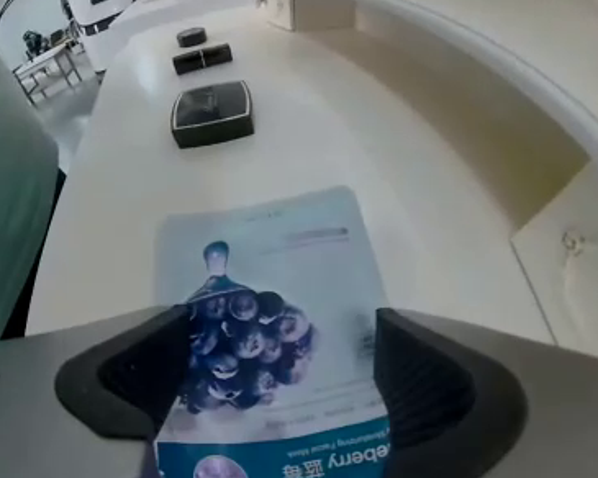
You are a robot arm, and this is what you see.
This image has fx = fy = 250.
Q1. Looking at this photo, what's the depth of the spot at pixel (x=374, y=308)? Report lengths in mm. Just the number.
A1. 120

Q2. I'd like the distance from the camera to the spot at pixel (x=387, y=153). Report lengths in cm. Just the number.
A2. 16.9

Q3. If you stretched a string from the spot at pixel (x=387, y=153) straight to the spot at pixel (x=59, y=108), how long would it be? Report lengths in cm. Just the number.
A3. 331.5

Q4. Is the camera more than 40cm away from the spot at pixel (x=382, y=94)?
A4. no

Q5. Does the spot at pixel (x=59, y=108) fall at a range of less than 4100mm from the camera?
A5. yes

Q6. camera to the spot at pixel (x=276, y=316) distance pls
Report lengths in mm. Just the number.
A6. 118

